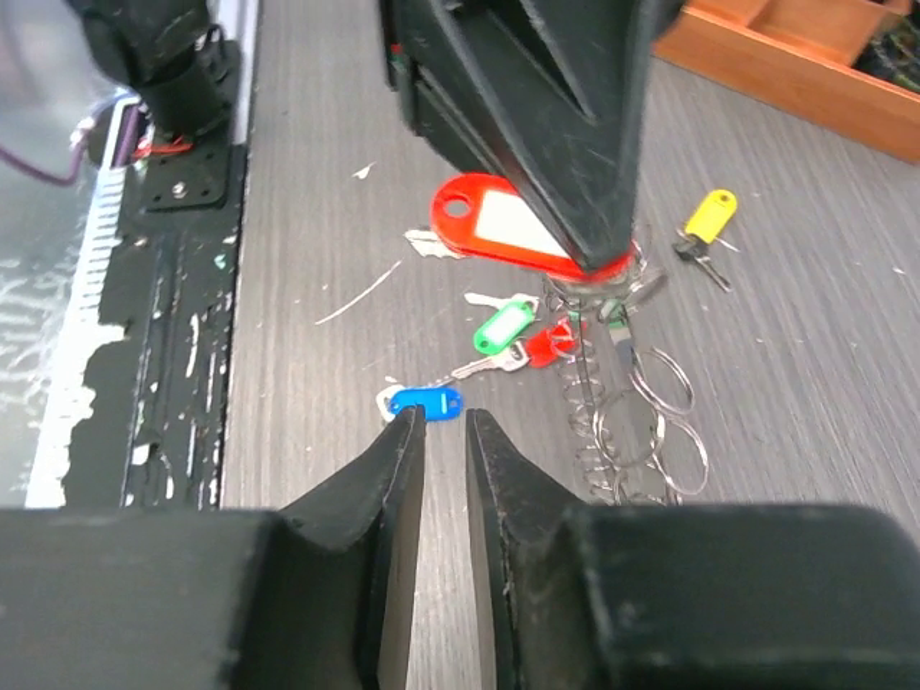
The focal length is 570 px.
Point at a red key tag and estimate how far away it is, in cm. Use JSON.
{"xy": [554, 341], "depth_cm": 39.2}
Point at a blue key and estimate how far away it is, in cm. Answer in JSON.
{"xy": [442, 403], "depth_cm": 38.0}
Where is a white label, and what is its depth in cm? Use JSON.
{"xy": [506, 222], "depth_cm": 13.2}
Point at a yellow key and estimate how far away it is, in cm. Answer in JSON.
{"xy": [716, 209], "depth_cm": 42.5}
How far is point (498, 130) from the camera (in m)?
0.129
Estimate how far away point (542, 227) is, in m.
0.133
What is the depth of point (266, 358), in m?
0.406
